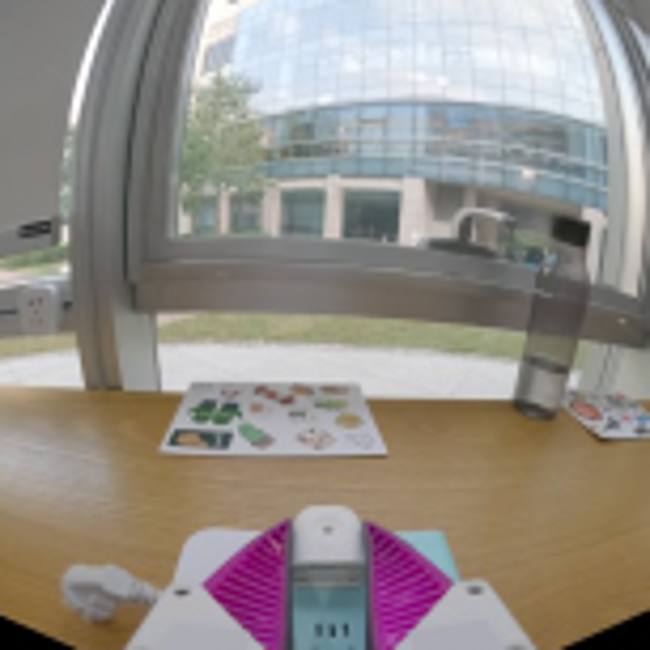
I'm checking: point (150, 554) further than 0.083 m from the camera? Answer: Yes
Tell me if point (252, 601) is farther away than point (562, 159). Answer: No
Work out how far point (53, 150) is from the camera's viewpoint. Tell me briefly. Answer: Judging by eye, point (53, 150) is 0.312 m from the camera.
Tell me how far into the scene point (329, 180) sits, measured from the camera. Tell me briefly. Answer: The depth of point (329, 180) is 0.485 m.
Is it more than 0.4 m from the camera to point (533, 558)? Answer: No
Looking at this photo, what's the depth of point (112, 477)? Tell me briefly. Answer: The distance from the camera to point (112, 477) is 0.256 m.
